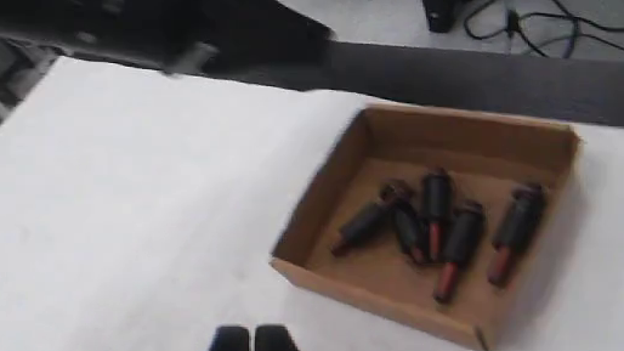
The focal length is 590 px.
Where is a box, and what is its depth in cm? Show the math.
Location: (489, 153)
Endpoints: (322, 166), (538, 244)
Apparent size = √((538 − 322)² + (244 − 166)²) = 230 px
Actual size ≈ 16.0 cm
Depth = focal length × actual size ÷ apparent size = 590 × 16.0 ÷ 230 = 41.0 cm
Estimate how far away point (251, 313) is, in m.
0.45
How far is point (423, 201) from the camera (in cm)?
42.4
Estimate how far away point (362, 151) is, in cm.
48.3
